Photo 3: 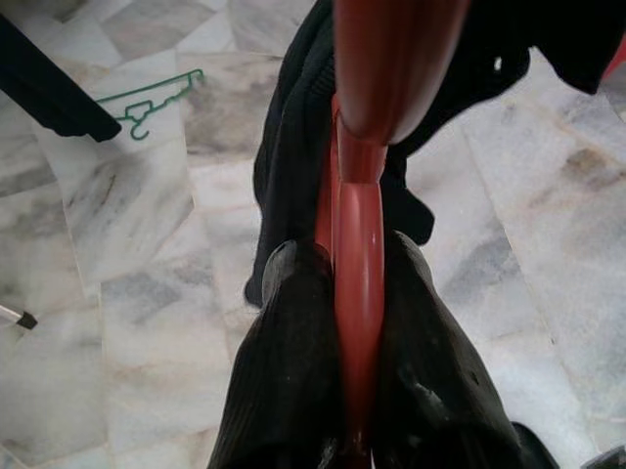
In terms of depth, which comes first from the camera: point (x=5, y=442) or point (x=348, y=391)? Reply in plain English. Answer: I'd say point (x=348, y=391).
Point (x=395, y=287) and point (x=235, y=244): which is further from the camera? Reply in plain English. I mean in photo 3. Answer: Point (x=235, y=244) is further.
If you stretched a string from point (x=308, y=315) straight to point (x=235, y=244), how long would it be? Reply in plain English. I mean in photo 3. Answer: It comes to 31.1 in.
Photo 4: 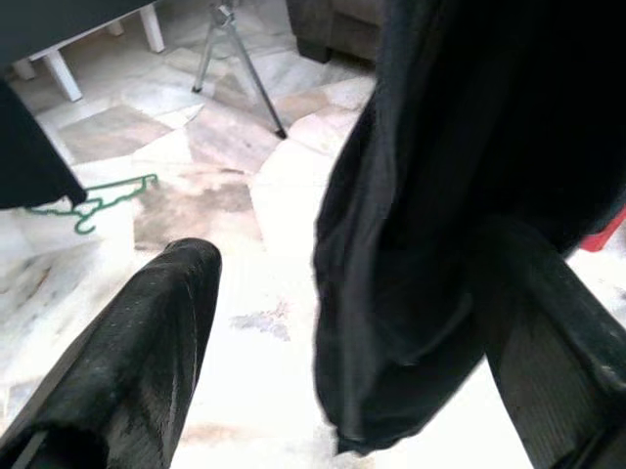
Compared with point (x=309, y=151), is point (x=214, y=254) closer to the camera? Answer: Yes.
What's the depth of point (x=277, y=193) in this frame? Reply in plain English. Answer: It's roughly 41.0 in from the lens.
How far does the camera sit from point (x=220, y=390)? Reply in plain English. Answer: Maybe 28.9 in.
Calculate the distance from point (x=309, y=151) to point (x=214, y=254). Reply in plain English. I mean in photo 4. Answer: About 42.5 in.
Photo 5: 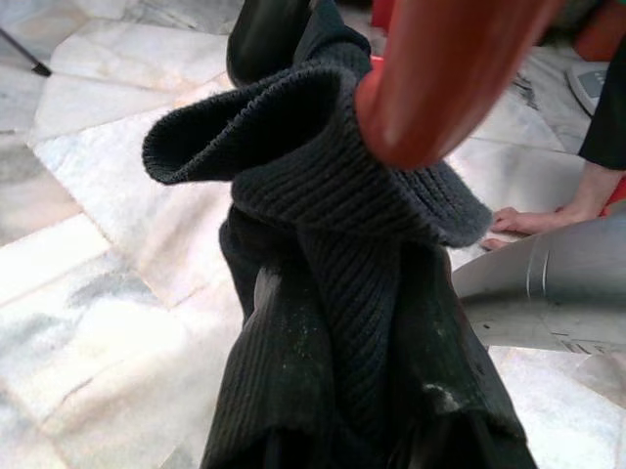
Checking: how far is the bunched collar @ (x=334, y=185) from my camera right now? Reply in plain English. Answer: 2.4 in from the camera.
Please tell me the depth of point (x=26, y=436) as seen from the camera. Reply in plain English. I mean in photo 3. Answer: The depth is 30.6 in.
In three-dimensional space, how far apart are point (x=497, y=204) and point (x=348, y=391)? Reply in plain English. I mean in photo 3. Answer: ~33.2 in
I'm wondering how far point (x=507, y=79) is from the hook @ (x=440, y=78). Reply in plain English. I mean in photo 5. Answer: Roughly 0.5 in.
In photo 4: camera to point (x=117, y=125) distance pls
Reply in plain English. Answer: Maybe 46.4 in.
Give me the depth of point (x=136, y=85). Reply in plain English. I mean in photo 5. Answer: 39.1 in.
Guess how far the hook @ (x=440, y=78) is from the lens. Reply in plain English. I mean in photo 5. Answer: It's about 2.4 in away.
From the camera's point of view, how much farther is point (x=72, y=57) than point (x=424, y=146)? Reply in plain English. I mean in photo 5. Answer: Around 36.7 in, I think.
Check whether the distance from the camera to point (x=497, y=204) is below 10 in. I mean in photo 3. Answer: No.
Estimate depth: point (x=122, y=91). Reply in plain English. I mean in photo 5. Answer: Depth: 38.6 in.
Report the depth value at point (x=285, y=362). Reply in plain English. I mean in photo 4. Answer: The depth is 30.7 in.
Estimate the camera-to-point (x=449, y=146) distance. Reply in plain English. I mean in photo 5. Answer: Roughly 2.7 in.
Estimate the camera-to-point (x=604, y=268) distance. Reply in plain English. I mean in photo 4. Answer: About 39.5 in.
